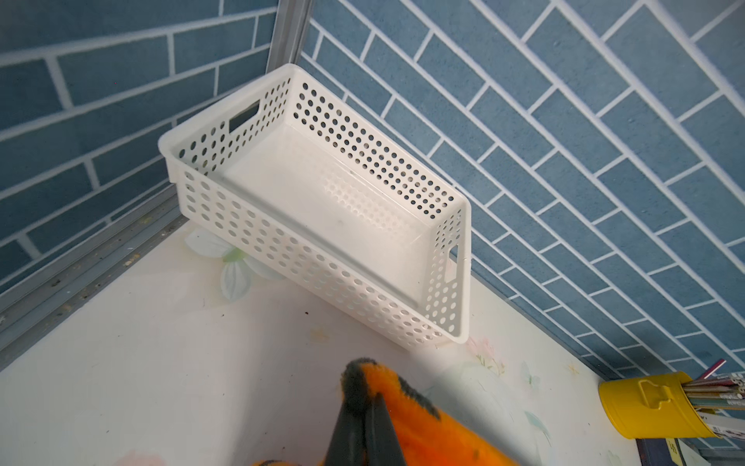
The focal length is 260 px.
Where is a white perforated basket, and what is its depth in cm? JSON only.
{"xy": [285, 172], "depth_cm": 37.2}
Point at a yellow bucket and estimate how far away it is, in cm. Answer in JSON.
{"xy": [648, 406], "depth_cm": 43.1}
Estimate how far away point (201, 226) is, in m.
0.282
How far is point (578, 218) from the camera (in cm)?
38.2
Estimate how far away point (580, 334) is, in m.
0.526
